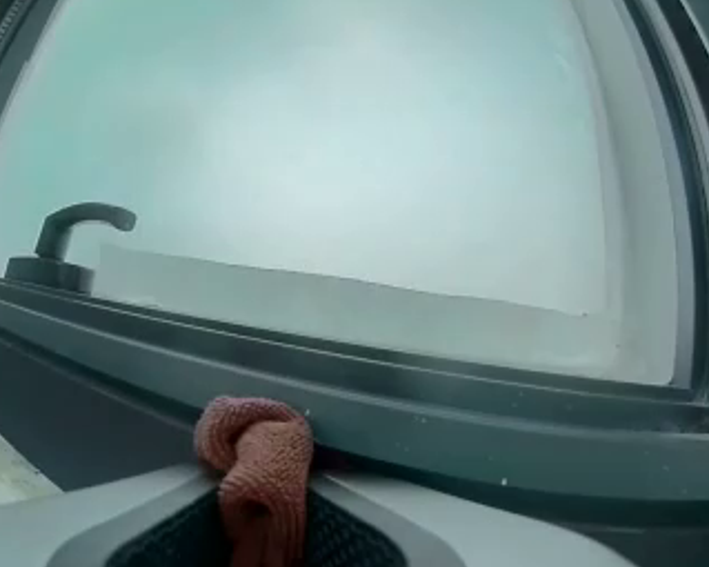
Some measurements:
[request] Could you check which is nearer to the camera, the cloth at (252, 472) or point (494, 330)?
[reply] The cloth at (252, 472).
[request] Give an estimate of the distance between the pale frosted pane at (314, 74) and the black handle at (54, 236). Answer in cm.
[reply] 23.8 cm.
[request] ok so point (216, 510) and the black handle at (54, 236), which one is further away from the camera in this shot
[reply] The black handle at (54, 236).
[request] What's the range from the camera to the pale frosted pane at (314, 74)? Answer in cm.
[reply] 21.7 cm.
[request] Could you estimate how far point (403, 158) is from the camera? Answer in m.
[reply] 0.195 m.
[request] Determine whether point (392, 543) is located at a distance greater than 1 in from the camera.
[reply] Yep.
